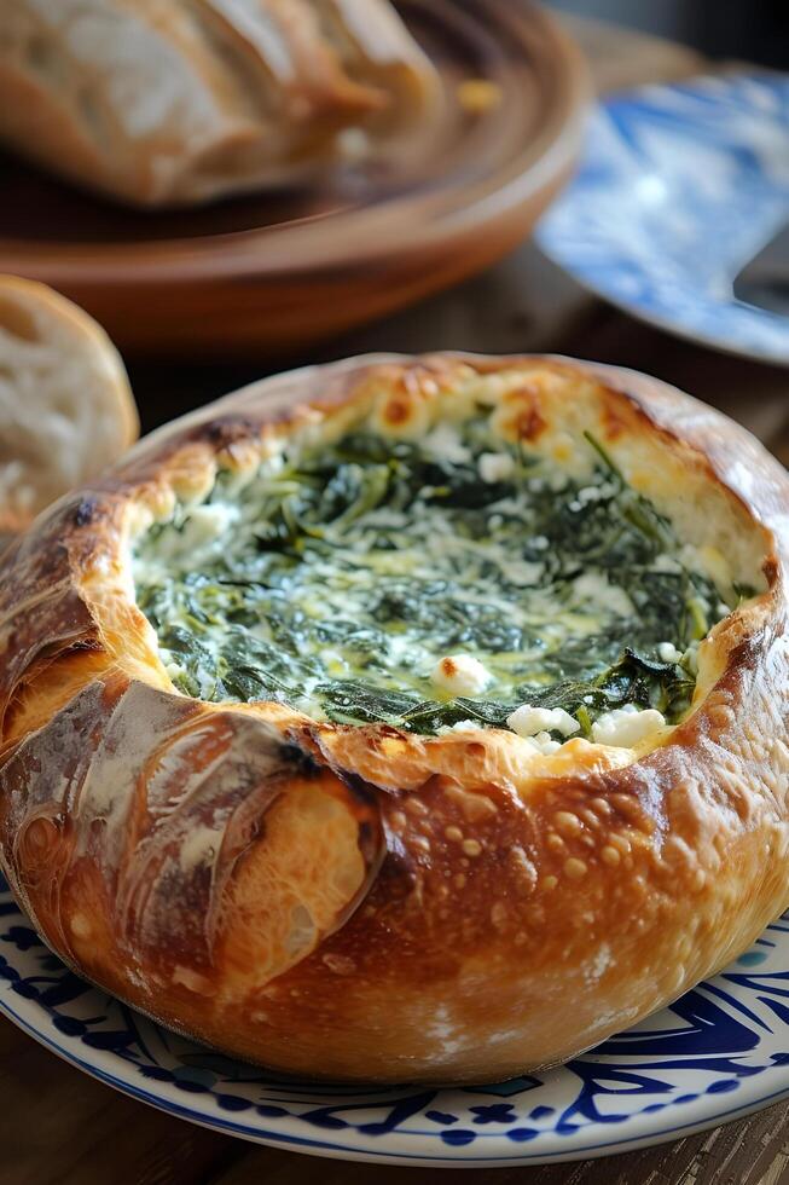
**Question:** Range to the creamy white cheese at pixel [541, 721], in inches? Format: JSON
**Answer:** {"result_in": 22.7}

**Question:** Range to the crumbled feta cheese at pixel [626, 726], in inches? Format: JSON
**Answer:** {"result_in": 22.7}

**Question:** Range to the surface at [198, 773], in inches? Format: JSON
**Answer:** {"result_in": 21.4}

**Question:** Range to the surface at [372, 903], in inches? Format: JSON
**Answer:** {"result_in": 20.9}

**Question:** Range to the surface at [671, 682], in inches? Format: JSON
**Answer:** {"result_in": 23.6}

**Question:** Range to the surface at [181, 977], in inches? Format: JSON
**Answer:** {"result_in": 21.2}

